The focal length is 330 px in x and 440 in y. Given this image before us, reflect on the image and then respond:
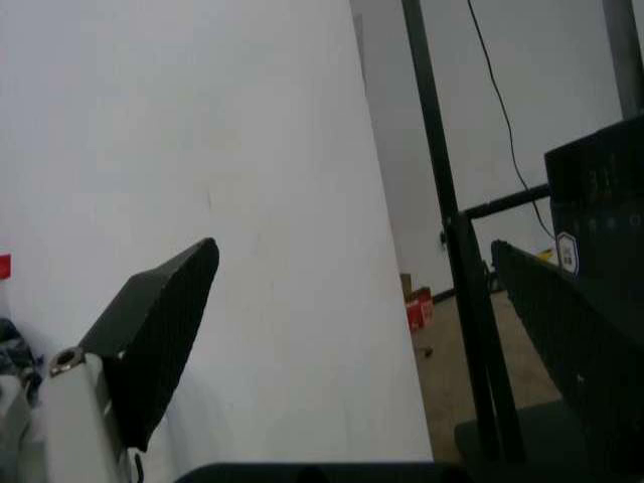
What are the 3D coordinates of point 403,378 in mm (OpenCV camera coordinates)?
(122, 145, 474)

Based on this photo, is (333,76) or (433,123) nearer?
(333,76)

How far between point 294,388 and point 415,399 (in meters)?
0.180

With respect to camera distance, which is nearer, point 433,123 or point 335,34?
point 335,34

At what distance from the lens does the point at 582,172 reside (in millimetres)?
349

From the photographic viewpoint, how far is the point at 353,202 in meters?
0.465

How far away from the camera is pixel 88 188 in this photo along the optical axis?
1.292 feet

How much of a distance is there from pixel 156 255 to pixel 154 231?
2.2cm

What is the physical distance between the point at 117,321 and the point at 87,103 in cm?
42.2

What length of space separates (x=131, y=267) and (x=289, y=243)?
0.648ft

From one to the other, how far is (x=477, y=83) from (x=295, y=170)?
2.174m

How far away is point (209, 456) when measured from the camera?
415 millimetres

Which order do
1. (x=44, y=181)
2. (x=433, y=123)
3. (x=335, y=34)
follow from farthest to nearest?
(x=433, y=123) → (x=335, y=34) → (x=44, y=181)

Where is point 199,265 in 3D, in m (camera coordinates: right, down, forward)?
(-0.038, 0.005, 0.105)

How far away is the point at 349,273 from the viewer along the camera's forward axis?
1.512ft

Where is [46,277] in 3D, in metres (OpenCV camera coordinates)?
(-0.322, 0.028, 0.382)

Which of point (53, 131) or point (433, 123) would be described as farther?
point (433, 123)

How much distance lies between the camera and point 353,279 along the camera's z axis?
46.2cm

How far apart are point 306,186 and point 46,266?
32.2 cm

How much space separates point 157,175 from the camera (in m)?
0.411

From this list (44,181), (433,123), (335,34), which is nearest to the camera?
(44,181)

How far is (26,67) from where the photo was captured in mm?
385

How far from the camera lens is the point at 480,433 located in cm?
86.2
